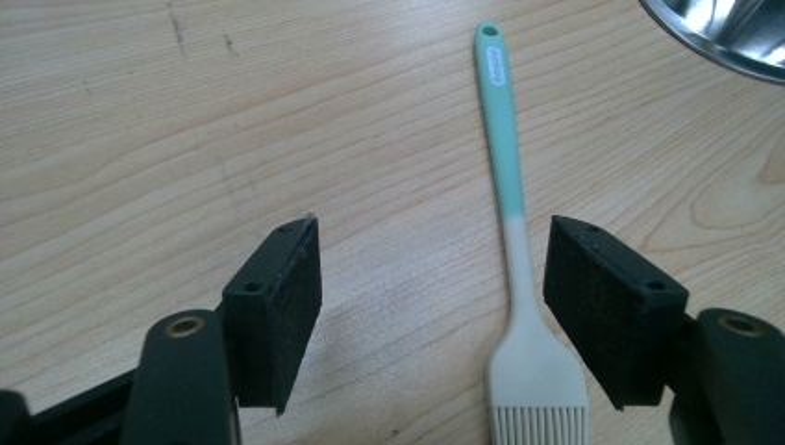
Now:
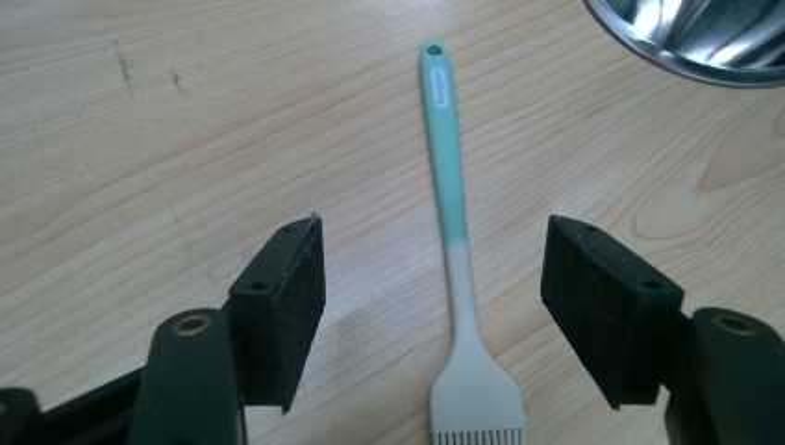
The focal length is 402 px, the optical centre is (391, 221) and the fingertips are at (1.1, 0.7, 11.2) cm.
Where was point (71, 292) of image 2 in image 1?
[116, 241]
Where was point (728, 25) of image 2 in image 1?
out of view
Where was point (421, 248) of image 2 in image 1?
[476, 221]
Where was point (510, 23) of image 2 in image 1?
[563, 11]
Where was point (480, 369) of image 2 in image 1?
[540, 345]
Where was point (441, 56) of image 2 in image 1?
[496, 37]
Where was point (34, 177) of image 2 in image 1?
[83, 127]
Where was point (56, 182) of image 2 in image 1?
[105, 133]
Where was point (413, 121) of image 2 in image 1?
[468, 97]
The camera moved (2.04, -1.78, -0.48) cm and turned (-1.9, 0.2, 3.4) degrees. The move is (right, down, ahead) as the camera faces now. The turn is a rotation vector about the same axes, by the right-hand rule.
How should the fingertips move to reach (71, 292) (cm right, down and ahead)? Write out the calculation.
In image 1: (116, 241)
Lens distortion: small
Without the rotation = (116, 241) rotated by (1.9, -0.2, -3.4) degrees = (116, 244)
Parallax in y = 244 - 292 = -48 px
Pixels from centre = 244 - 221 = 23 px
Depth = (focal length * move down - pixels from centre * move ahead) / parallax = (402 * (-1.78) - 23 * (-0.48)) / (-48) = (-715.56 - (-11.04)) / (-48) = -704.52 / (-48) = 14.7 cm
Right of the camera = (x - centre x) * depth / focal length = (71 - 391) * 14.7 / 402 = -11.7 cm
Down from the camera = (y - centre y) * depth / focal length = (292 - 221) * 14.7 / 402 = 2.6 cm
Offset = (right, down, depth) - fingertips = (-11.7, 2.6, 14.7) - (1.1, 0.7, 11.2) = (-12.8, 1.9, 3.5) cm
Would closing now pinch that exact spot? no
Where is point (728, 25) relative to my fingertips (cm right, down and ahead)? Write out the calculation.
In image 1: out of view, so can't triangulate
Depth ~ 20.8 cm
Right of the camera ~ 17.6 cm
Down from the camera ~ -10.3 cm
Offset = (right, down, depth) - fingertips = (17.6, -10.3, 20.8) - (1.1, 0.7, 11.2) = (16.5, -11.0, 9.6) cm
Would closing now pinch that exact spot? no
